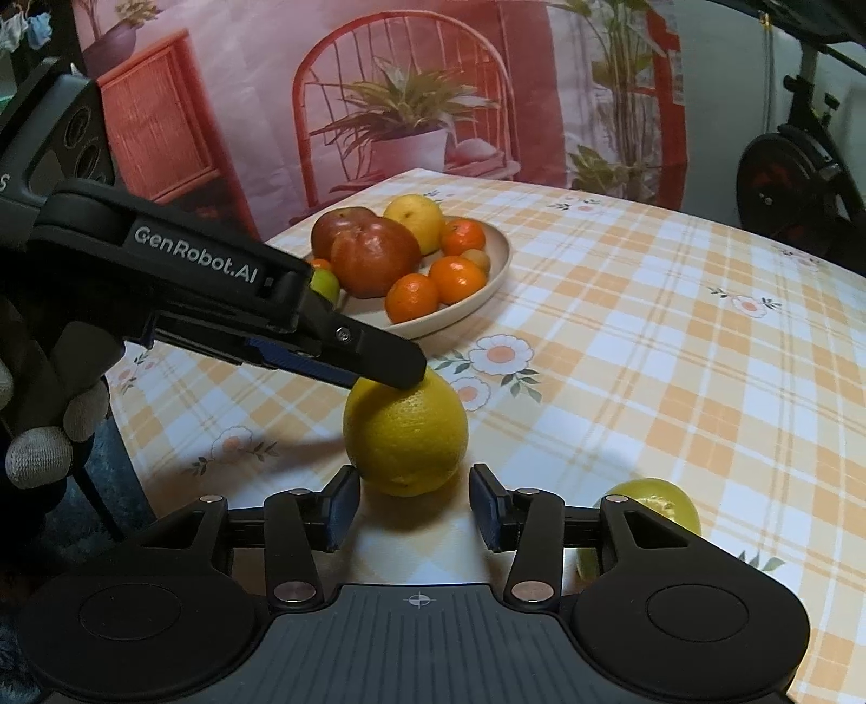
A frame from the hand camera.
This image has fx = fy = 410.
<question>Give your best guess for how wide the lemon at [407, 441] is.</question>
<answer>5.1 centimeters.</answer>
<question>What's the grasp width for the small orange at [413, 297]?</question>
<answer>3.6 centimeters.</answer>
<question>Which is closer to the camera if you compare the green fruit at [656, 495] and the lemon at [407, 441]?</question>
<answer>The green fruit.</answer>
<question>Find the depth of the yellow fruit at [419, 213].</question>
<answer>31.9 centimeters.</answer>
